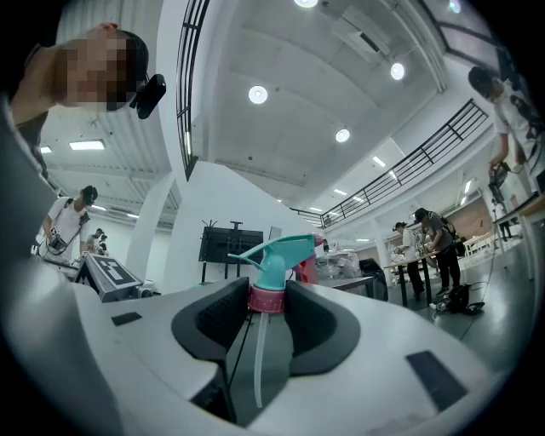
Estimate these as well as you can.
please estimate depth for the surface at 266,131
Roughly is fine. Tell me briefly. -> It's roughly 3.7 meters from the lens.
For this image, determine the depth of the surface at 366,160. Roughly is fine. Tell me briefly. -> Around 3.9 meters.
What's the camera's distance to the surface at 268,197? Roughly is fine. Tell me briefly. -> Its depth is about 3.2 meters.
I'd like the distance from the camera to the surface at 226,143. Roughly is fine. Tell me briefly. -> Its depth is about 4.0 meters.
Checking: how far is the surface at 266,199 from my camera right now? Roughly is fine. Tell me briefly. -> Maybe 3.1 meters.
